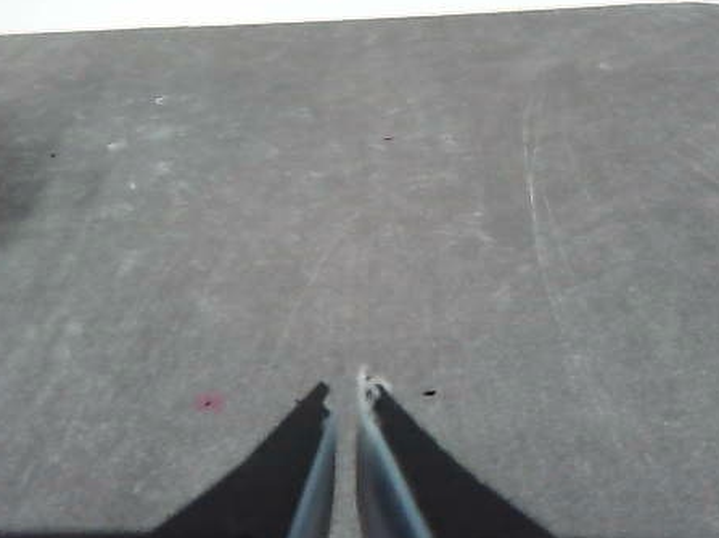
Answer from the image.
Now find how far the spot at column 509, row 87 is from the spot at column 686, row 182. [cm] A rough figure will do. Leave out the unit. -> 18
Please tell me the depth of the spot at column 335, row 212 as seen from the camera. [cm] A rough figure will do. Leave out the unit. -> 41
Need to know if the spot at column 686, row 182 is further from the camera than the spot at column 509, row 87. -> no
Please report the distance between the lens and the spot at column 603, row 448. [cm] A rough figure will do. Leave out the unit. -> 27
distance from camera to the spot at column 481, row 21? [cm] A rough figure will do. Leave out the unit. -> 70
